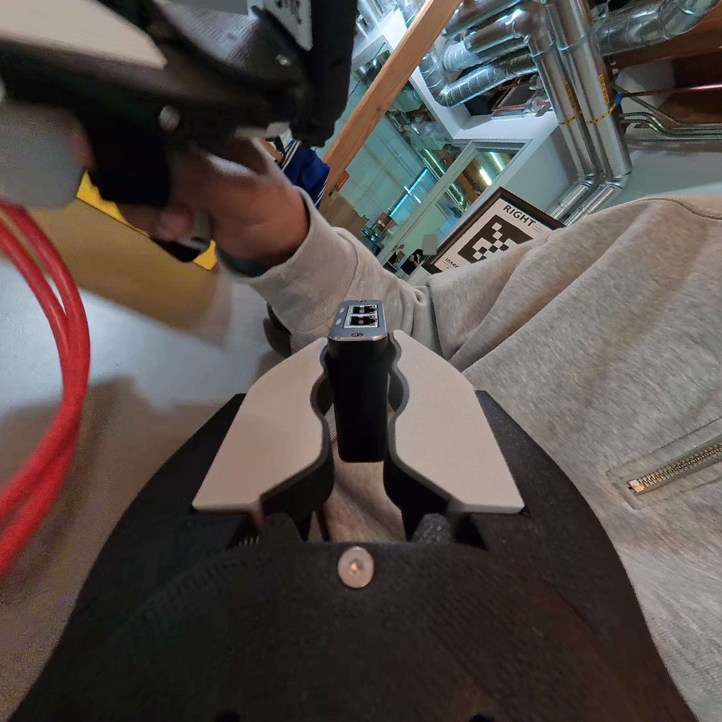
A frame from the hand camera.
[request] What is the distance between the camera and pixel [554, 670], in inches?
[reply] 1.6 in.
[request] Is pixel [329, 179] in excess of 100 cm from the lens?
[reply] Yep.
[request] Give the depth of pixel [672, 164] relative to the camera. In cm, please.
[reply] 232.5 cm.
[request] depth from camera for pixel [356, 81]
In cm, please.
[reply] 469.4 cm.
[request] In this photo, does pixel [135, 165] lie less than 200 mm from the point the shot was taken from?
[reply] Yep.
